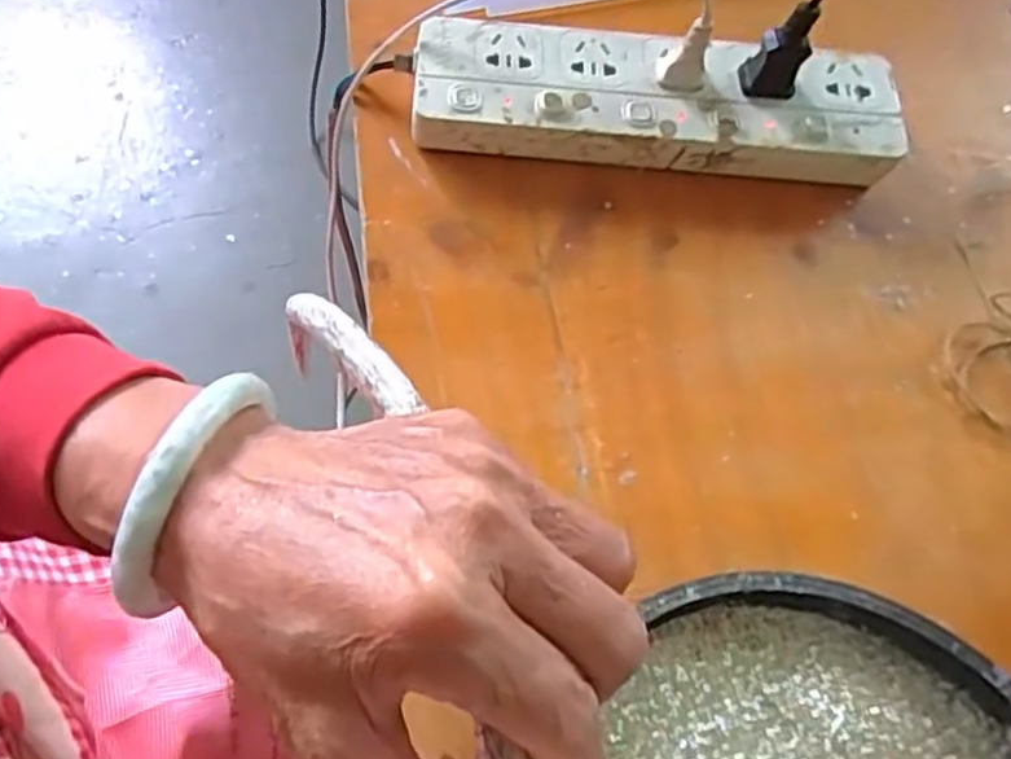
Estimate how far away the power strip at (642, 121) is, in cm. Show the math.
Edges: (414, 80), (904, 124)
Actual size: about 26.2 cm
Apparent size = sqrt((904 - 414)^2 + (124 - 80)^2) = 492 px
Focal length: about 890 px
Depth = focal length * actual size / apparent size = 890 * 26.2 / 492 = 47.4 cm
